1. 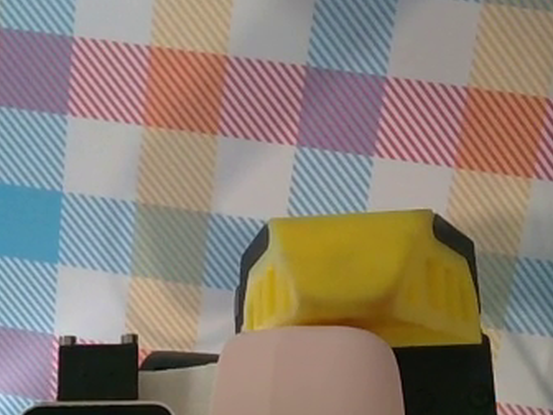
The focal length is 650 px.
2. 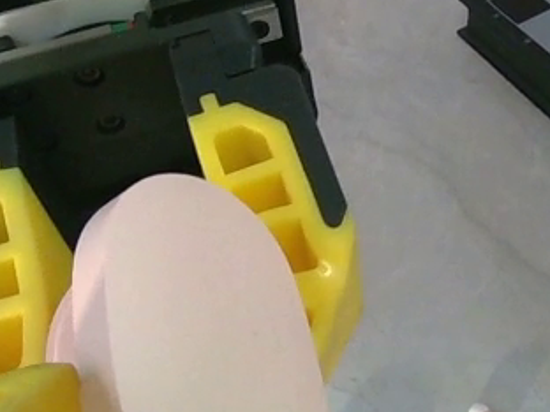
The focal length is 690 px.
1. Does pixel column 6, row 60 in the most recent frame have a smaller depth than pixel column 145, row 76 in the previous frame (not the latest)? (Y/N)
Y
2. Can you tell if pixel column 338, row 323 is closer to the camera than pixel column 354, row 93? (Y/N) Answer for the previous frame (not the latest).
Y
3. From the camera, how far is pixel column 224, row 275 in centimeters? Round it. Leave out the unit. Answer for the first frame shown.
75
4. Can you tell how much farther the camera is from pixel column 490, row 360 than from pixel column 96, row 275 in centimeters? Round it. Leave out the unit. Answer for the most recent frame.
32
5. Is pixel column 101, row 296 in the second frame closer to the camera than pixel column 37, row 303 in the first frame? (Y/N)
Y
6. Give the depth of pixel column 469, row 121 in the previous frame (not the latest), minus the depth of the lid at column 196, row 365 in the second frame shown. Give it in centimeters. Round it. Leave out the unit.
60
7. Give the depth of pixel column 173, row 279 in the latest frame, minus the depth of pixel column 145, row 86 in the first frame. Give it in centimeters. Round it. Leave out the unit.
-63
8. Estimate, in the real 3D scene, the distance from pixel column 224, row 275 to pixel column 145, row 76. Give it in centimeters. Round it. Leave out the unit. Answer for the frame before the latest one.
24
